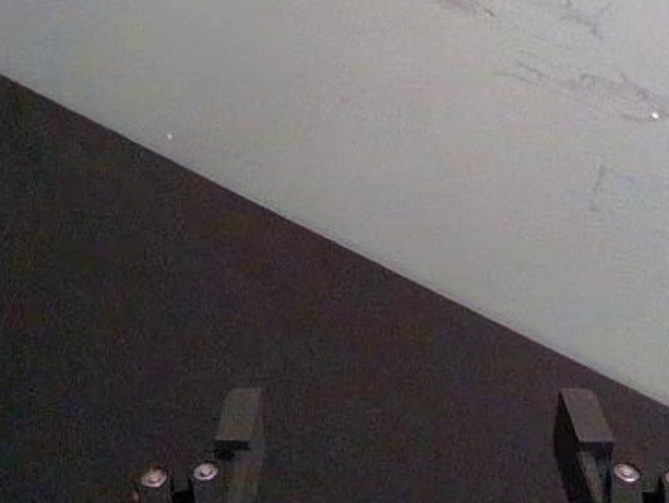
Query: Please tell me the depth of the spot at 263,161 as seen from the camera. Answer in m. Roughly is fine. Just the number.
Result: 0.46
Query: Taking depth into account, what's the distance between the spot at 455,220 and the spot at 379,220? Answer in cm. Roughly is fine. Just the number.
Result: 5
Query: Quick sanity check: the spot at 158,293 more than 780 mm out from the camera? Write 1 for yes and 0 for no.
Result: 0
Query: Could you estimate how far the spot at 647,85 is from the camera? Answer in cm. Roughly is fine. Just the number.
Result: 36
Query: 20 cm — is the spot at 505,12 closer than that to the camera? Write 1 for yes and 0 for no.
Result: 0
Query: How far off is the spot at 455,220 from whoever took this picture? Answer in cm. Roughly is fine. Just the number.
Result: 43
